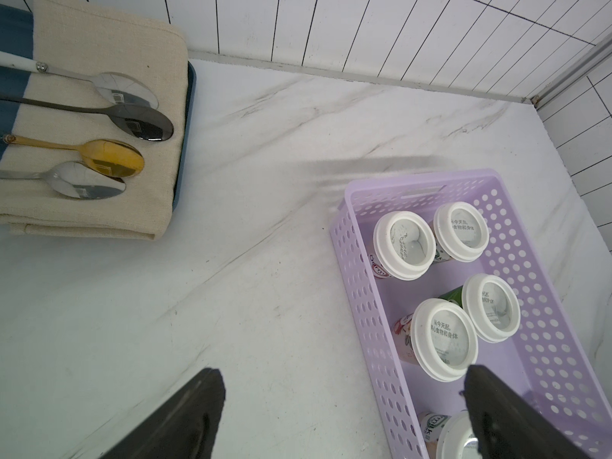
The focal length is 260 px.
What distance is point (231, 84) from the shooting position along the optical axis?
14.33 inches

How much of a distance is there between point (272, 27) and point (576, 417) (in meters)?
0.612

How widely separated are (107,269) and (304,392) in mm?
216

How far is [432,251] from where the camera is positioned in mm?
260

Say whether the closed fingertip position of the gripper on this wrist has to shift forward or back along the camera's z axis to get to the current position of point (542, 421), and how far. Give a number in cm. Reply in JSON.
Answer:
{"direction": "back", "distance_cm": 3.1}

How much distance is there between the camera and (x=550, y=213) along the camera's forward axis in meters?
0.477

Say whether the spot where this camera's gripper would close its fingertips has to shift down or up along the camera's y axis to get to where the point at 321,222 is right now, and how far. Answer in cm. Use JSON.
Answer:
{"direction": "up", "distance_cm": 5.9}

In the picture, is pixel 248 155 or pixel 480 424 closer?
pixel 480 424

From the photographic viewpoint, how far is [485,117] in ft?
1.705

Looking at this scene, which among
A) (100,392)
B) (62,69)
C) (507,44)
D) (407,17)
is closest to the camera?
(100,392)

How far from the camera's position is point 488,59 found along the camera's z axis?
50.2cm

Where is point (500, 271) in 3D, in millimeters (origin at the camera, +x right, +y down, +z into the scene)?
(286, 58, 348)

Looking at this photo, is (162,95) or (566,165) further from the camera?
(566,165)

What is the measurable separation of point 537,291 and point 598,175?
1.511ft

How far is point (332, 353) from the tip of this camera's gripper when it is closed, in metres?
0.204

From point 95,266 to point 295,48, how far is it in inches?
14.47

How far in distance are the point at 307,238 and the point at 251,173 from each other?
102 mm

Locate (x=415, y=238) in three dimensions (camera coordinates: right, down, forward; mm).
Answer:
(125, 10, 279)

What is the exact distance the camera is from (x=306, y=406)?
259 millimetres

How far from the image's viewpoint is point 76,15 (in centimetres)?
30.1

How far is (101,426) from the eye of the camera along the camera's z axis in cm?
22.2

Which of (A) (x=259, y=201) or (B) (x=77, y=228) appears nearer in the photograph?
(B) (x=77, y=228)

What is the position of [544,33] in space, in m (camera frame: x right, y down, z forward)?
(0.492, -0.380, 0.478)

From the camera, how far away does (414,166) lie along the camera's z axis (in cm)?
41.1

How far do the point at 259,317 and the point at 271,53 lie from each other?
35.8cm

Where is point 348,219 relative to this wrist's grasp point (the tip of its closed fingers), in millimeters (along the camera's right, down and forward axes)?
(34, -60, 169)

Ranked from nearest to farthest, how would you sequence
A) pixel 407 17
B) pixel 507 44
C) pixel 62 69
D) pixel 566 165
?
pixel 62 69 < pixel 407 17 < pixel 507 44 < pixel 566 165
